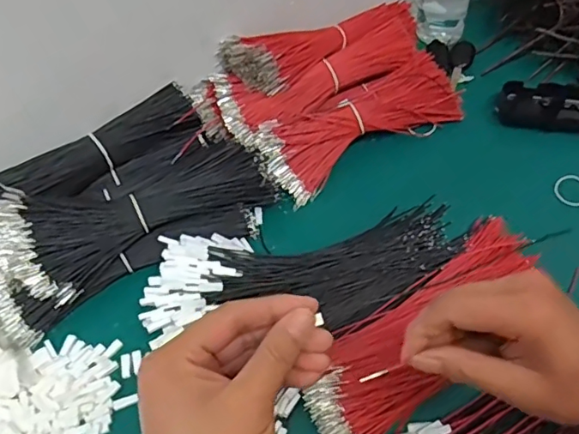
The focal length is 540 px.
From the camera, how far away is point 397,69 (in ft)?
1.887

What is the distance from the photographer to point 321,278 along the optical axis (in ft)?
1.555

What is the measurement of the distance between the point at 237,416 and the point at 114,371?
9.77 inches

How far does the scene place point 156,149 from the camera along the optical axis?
55.4 centimetres

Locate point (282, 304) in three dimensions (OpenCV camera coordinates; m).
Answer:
(-0.003, 0.045, 0.278)

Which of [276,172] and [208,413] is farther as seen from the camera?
[276,172]

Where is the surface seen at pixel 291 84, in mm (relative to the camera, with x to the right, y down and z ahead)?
(2, -135, 552)

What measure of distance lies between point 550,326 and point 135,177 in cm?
41.5

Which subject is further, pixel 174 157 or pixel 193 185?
pixel 174 157

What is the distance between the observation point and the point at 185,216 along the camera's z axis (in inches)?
19.59

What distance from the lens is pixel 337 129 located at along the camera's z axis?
21.32 inches

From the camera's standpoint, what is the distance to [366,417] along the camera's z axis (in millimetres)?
397

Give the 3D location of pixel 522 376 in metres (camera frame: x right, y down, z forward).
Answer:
(0.120, 0.082, 0.270)

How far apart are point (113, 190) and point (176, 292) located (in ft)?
0.491

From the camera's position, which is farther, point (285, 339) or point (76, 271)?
point (76, 271)

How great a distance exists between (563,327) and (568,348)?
1.1 cm

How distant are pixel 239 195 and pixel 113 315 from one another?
0.500 ft

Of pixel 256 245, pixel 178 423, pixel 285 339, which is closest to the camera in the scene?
pixel 178 423

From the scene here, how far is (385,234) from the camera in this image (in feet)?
1.647

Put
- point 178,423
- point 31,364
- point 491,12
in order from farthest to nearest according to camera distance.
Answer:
point 491,12, point 31,364, point 178,423

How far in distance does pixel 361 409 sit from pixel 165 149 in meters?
0.317

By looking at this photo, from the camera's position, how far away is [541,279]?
0.906ft

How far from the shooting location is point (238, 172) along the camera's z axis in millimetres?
507
